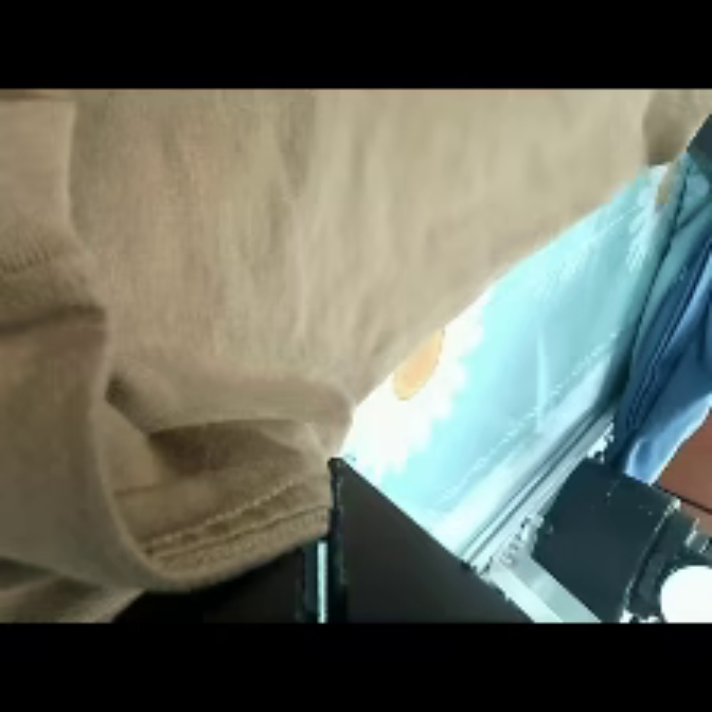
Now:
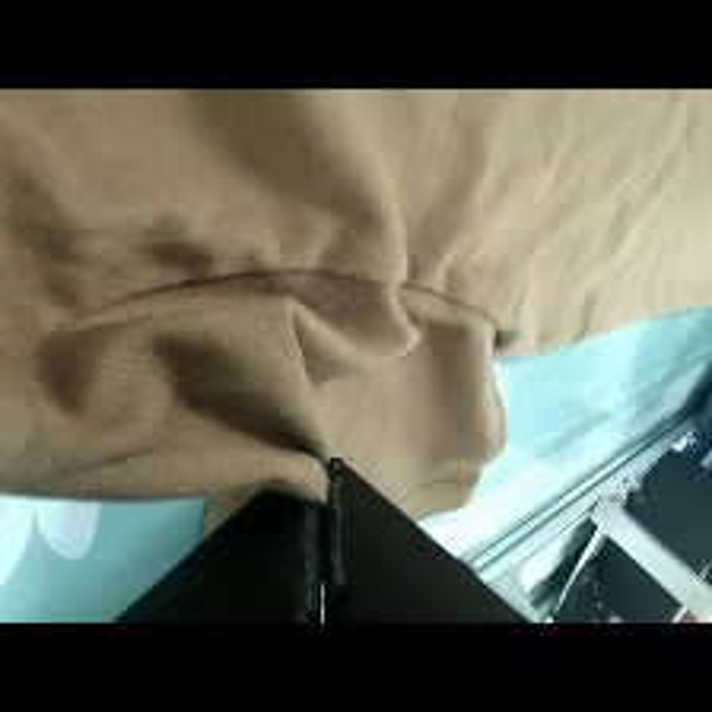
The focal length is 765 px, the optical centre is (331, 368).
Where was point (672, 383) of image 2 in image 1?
[558, 408]
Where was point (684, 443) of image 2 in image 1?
[604, 440]
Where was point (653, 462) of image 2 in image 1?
[560, 484]
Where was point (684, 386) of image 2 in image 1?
[583, 395]
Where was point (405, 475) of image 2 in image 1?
out of view
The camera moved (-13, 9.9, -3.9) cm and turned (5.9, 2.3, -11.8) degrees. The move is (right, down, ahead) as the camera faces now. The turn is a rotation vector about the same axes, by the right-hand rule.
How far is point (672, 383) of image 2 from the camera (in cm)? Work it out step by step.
In image 1: (558, 408)
Lens distortion: small
Without the rotation = (558, 408) rotated by (-5.9, -2.3, 11.8) degrees = (507, 529)
Disparity in x = 507 - 672 = -165 px
Pixels from centre = 507 - 331 = 176 px
Depth = (focal length · move right - pixels from centre · move ahead) / disparity = (765 · (-13) - 176 · (-3.9)) / (-165) = (-9945 - (-686.4)) / (-165) = -9258.6 / (-165) = 56.1 cm
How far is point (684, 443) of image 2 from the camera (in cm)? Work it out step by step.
In image 1: (604, 440)
Lens distortion: small
Without the rotation = (604, 440) rotated by (-5.9, -2.3, 11.8) degrees = (546, 570)
Disparity in x = 546 - 684 = -138 px
Pixels from centre = 546 - 331 = 215 px
Depth = (focal length · move right - pixels from centre · move ahead) / disparity = (765 · (-13) - 215 · (-3.9)) / (-138) = (-9945 - (-838.5)) / (-138) = -9106.5 / (-138) = 66.0 cm
